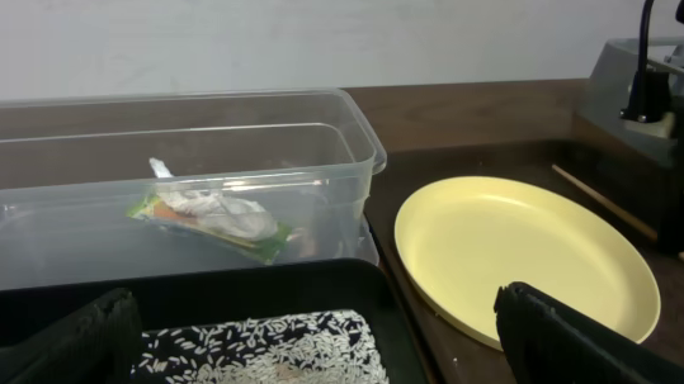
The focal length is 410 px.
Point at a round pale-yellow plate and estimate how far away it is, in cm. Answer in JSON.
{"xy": [491, 232], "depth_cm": 35.2}
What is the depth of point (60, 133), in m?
0.333
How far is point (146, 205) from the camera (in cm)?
24.2
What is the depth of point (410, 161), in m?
0.447
